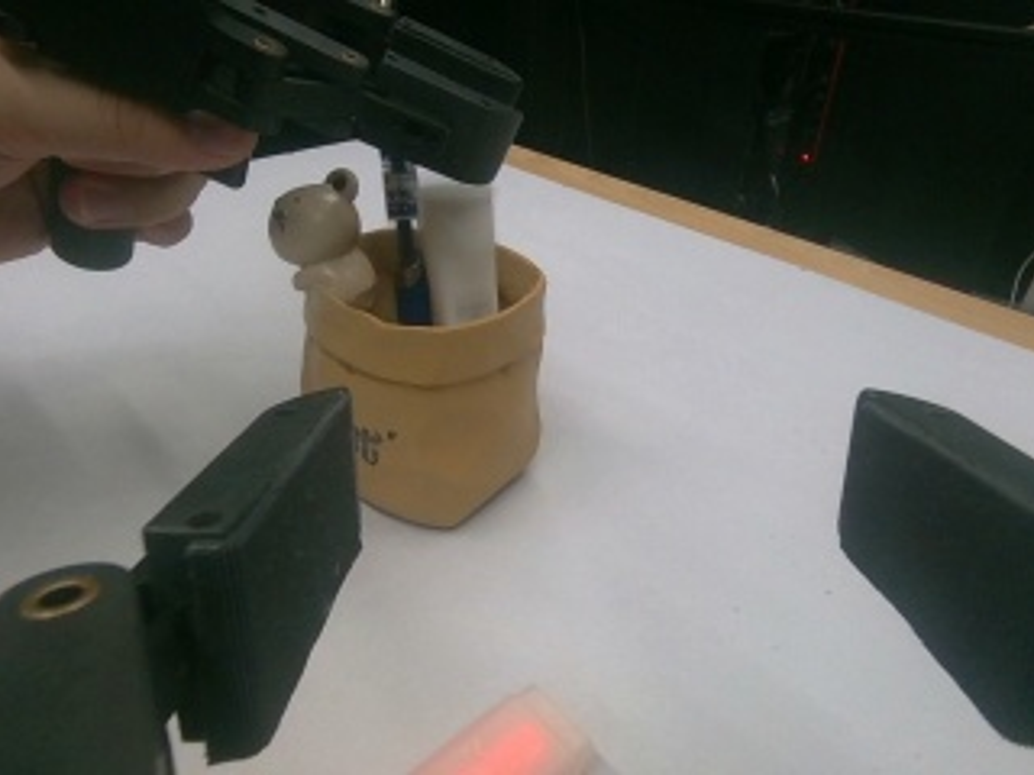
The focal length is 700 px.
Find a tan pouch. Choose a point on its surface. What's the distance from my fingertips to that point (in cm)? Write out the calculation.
Where the fingertips would meet: at (579, 441), depth ≈ 11.2 cm
Tan pouch: at (441, 379), depth ≈ 20.1 cm
Ahead = object depth − fingertip depth = 20.1 − 11.2 = 8.9 cm
Right of the fingertips ≈ -3.3 cm
Down from the fingertips ≈ -1.1 cm
Total distance = √(ahead² + right² + down²) = √(8.9² + (-3.3)² + (-1.1)²) = 9.6 cm
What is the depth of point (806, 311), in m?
0.382
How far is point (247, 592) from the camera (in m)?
0.063
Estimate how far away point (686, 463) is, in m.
0.272
